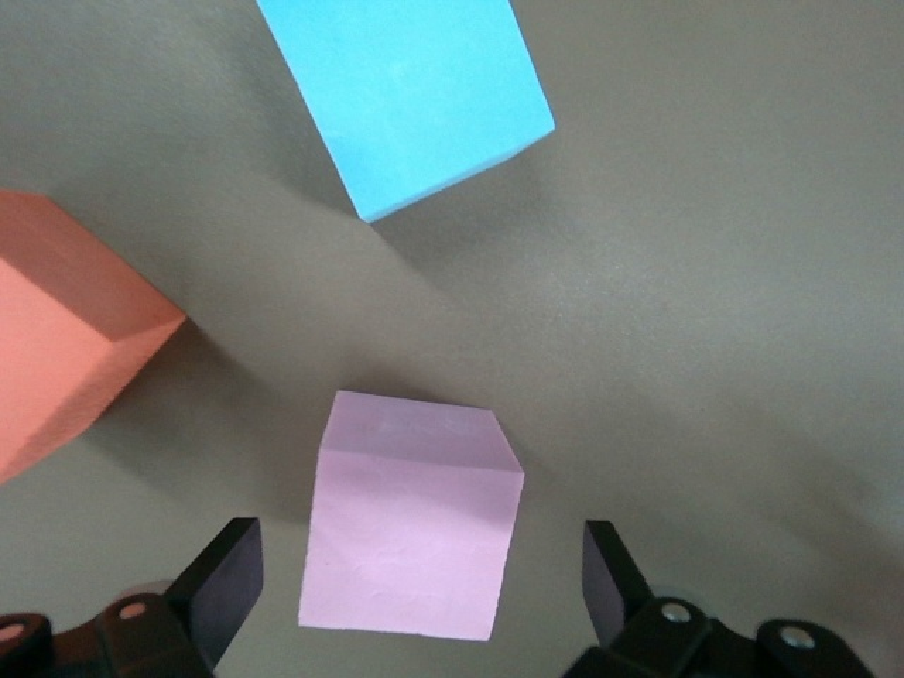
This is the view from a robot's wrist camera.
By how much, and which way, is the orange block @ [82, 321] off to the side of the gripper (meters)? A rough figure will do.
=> It comes to 0.09 m left.
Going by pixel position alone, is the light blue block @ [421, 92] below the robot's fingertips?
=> Nope.
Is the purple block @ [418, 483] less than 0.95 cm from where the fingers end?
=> nope
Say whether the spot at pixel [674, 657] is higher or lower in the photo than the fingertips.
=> The spot at pixel [674, 657] is lower in the photo.
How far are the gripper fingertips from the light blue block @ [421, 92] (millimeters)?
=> Distance is 130 mm.
